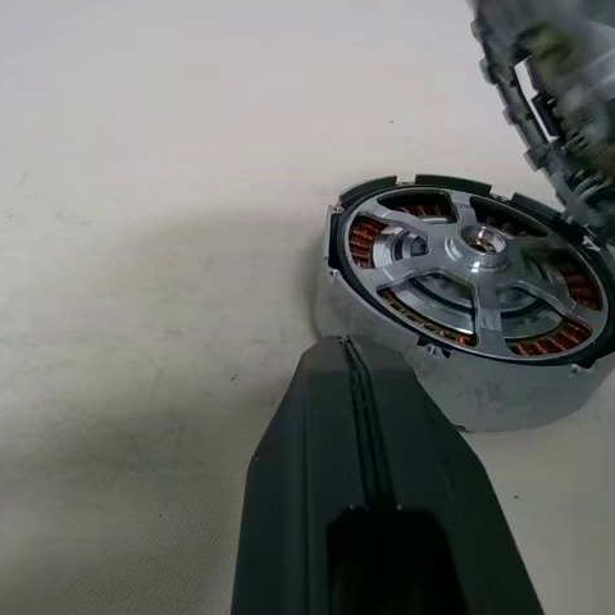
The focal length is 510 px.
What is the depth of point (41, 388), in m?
0.13
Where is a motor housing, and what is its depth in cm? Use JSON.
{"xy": [474, 392], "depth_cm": 12.2}
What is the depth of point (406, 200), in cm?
16.3
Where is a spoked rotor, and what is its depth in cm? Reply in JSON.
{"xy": [482, 269], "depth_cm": 13.8}
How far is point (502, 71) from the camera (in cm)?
12.5
